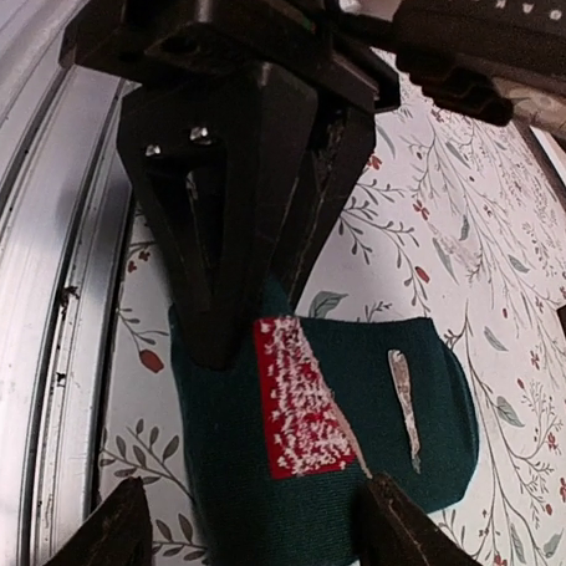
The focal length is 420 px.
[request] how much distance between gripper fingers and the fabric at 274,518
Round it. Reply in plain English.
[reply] roughly 1 cm
